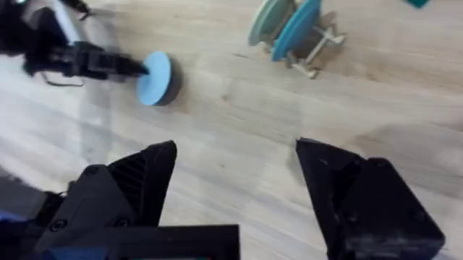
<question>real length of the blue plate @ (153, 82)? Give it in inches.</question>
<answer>4.4 in</answer>
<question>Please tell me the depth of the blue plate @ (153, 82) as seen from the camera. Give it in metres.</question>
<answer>0.545 m</answer>
